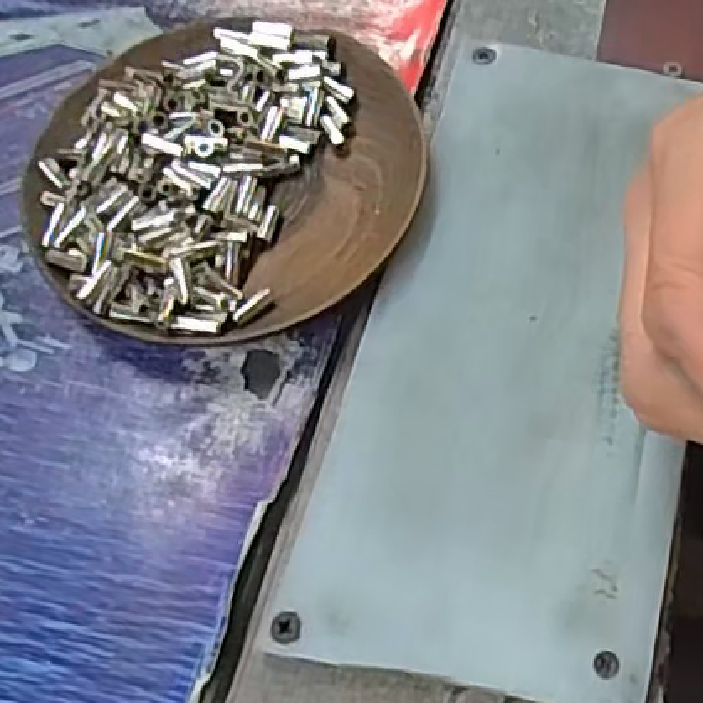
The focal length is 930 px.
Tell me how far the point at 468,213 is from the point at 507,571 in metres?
0.106

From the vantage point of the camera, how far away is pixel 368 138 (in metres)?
0.295

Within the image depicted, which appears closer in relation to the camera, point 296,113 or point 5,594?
point 5,594

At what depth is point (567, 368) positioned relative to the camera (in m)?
0.257

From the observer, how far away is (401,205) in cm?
27.8

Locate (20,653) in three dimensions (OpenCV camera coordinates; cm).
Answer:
(-7.8, 7.2, 25.0)

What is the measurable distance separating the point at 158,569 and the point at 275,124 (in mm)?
136

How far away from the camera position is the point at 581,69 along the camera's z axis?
300 millimetres

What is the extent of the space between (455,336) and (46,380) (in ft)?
0.381

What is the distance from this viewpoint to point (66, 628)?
0.252 m

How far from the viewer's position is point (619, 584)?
0.231 m

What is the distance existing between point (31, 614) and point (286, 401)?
80mm

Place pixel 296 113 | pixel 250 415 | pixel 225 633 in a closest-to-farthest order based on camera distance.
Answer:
pixel 225 633
pixel 250 415
pixel 296 113

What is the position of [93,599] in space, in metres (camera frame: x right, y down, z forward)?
(-0.063, 0.061, 0.254)

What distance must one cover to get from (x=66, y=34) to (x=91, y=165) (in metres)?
0.077

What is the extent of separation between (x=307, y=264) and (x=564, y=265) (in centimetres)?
7.6

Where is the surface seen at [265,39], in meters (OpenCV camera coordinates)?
(-0.027, -0.103, 0.305)

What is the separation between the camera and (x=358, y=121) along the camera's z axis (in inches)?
11.71

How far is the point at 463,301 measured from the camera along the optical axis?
0.268 meters

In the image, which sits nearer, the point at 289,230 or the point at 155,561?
the point at 155,561

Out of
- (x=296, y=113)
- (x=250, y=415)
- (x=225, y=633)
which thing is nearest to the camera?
(x=225, y=633)

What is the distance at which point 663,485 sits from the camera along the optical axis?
23.9cm
